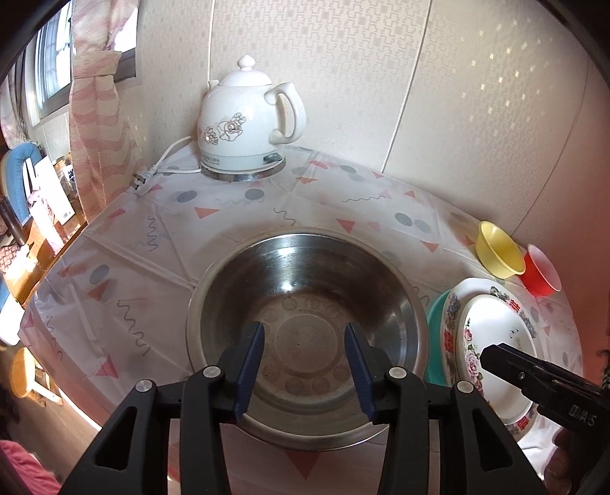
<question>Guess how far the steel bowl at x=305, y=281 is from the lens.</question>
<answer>22.3 cm.</answer>
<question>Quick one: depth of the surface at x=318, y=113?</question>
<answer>37.8 cm.</answer>
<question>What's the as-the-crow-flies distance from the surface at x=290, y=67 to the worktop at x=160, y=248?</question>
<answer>38.1 cm.</answer>
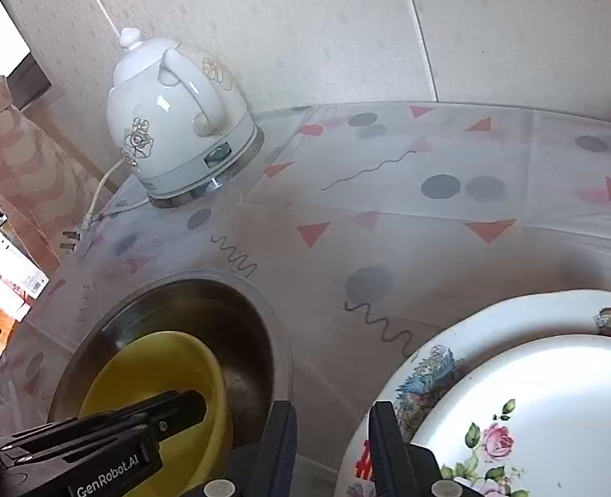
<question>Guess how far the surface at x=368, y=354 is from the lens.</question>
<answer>22.0 cm.</answer>
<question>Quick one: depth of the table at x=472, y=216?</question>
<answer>26.5 cm.</answer>
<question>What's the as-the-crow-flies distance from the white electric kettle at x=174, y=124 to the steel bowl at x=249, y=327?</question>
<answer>25.1 cm.</answer>
